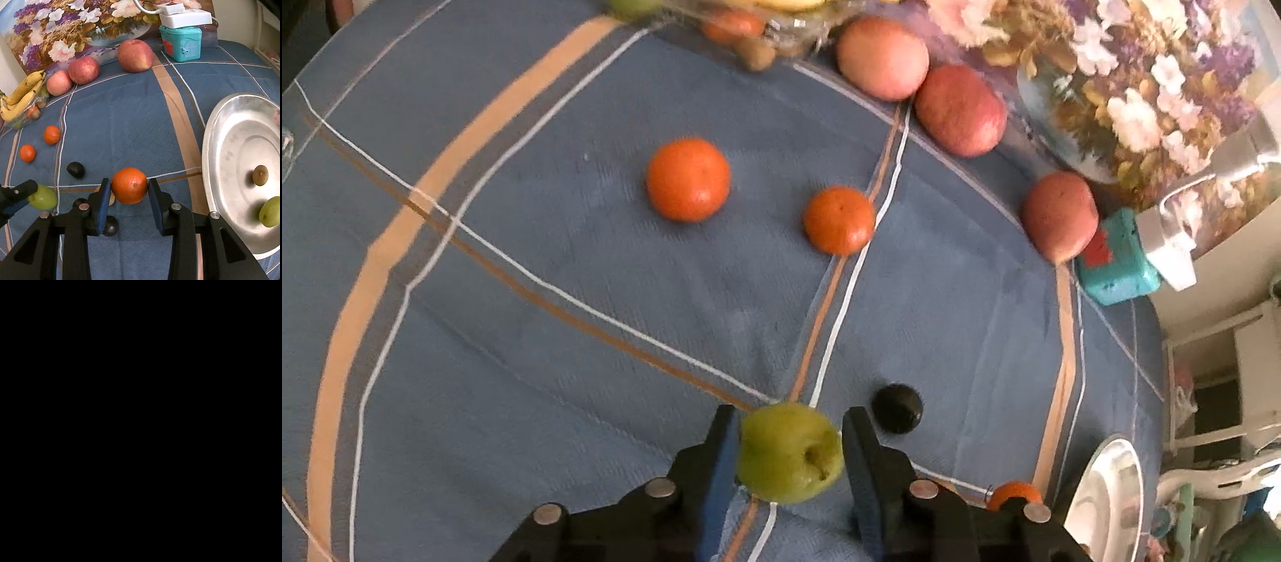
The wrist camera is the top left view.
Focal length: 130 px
**Say which is nearer to the lens: the teal box at (x=181, y=42) or the silver plate at (x=226, y=133).**
silver plate

**Say whether the surface at (x=150, y=70) sits closer to the lens than the surface at (x=206, y=160) does.**
No

**What's the distance to the surface at (x=91, y=251) from the camera position? (in inches) Leave out the unit.**
4.6

**How far into the scene is the surface at (x=161, y=129), counting from the camera? (in inches) Leave out the unit.**
7.1

**Give me the depth of the surface at (x=102, y=132). (in inches) Leave out the unit.**
7.9

**which of the surface at (x=155, y=89) and the surface at (x=144, y=248) does the camera see from farther away**
surface at (x=155, y=89)

**Find the distance between the silver plate at (x=226, y=133) and the teal box at (x=181, y=42). (in inches) Leave out the unit.**
7.9

